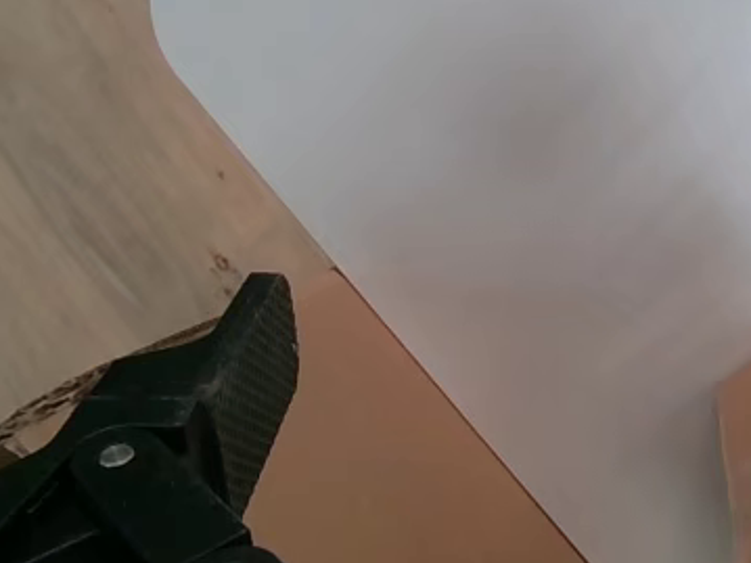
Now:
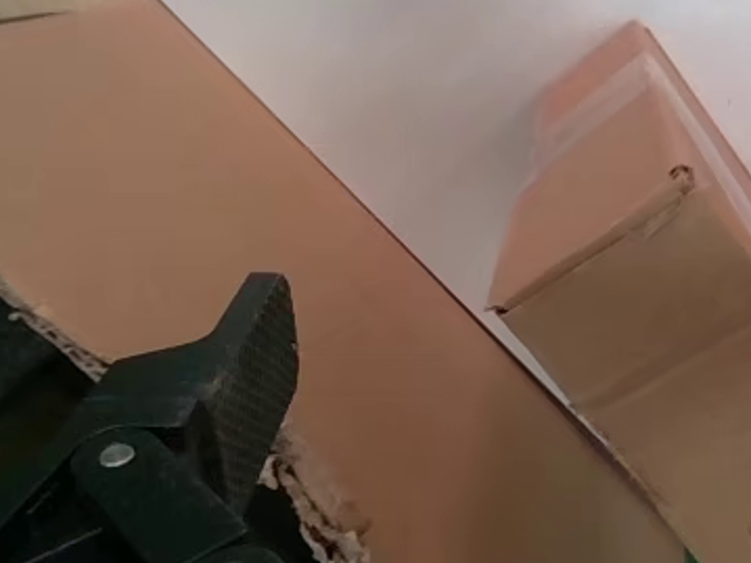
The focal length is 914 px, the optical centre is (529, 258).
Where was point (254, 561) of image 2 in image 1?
on the gripper
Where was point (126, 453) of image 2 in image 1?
on the gripper
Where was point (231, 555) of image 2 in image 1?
on the gripper
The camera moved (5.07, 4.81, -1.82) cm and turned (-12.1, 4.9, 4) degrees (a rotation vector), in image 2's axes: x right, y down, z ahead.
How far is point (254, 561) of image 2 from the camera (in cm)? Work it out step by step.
In image 1: it moves with the camera, so can't triangulate
Depth ≈ 8.8 cm
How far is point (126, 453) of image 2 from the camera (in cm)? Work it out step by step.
In image 1: it moves with the camera, so can't triangulate
Depth ≈ 10.6 cm
